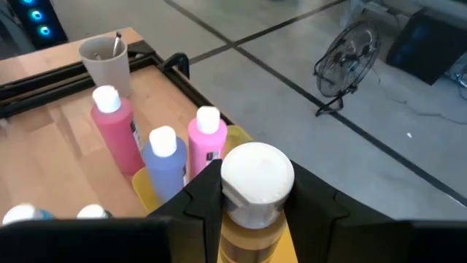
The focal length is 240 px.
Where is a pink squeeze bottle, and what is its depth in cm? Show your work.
Position in the image: (112, 110)
Edge pixels: (103, 137), (134, 121)
Size in the image = √((134 - 103)² + (137 - 121)²) = 35 px
Physical size ≈ 4.5 cm
Depth = focal length · physical size / size in the image = 240 · 4.5 / 35 = 30.9 cm
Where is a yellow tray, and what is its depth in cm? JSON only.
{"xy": [238, 137], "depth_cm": 40.9}
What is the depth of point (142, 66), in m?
0.570
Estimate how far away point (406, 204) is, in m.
1.351
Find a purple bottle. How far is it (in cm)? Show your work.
Position in the image: (164, 150)
Edge pixels: (148, 170), (186, 157)
Size in the image = √((186 - 148)² + (170 - 157)²) = 40 px
Physical size ≈ 4.4 cm
Depth = focal length · physical size / size in the image = 240 · 4.4 / 40 = 26.4 cm
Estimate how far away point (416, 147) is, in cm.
162.9
